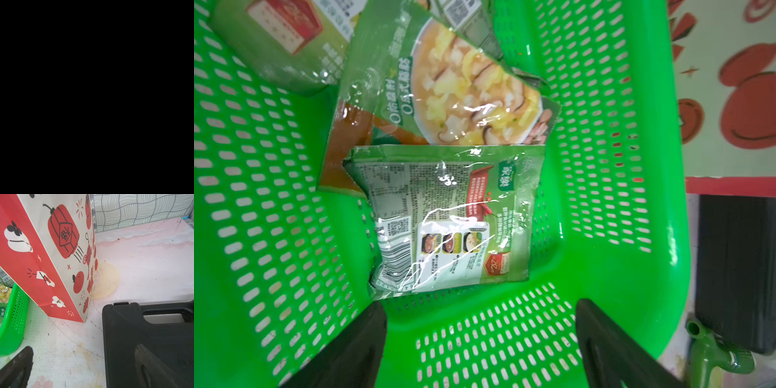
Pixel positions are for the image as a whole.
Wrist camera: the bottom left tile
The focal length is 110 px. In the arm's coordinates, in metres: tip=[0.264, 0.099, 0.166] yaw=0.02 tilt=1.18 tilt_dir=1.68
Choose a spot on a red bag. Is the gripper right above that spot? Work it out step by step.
Red bag: at (22, 249)
Going straight down, the gripper lands at: (99, 371)
Error right in the image ≈ -0.084 m
Error up in the image ≈ 0.119 m
Image right, in the arm's axes = (cos(yaw), sin(yaw)) = (cos(0.02), sin(0.02)) = (1.000, 0.020)
Image up, in the arm's axes = (-sin(yaw), cos(yaw)) = (-0.020, 1.000)
Move = error right × image right + error up × image up = -0.084 × (1.000, 0.020) + 0.119 × (-0.020, 1.000) = (-0.086, 0.117) m
New position = tip + move = (0.264, 0.099) + (-0.086, 0.117) = (0.178, 0.216) m
Distance to move = √((-0.086)² + 0.117²) = 0.145 m
Lined up (within 0.02 m)? 0.145 ≥ 0.02, so no
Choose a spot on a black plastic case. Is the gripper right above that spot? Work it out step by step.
Black plastic case: at (172, 336)
Going straight down, the gripper lands at: (99, 371)
Error right in the image ≈ 0.116 m
Error up in the image ≈ 0.033 m
Image right, in the arm's axes = (cos(yaw), sin(yaw)) = (cos(0.02), sin(0.02)) = (1.000, 0.020)
Image up, in the arm's axes = (-sin(yaw), cos(yaw)) = (-0.020, 1.000)
Move = error right × image right + error up × image up = 0.116 × (1.000, 0.020) + 0.033 × (-0.020, 1.000) = (0.115, 0.035) m
New position = tip + move = (0.264, 0.099) + (0.115, 0.035) = (0.379, 0.134) m
Distance to move = √(0.115² + 0.035²) = 0.120 m
Lined up (within 0.02 m)? 0.120 ≥ 0.02, so no
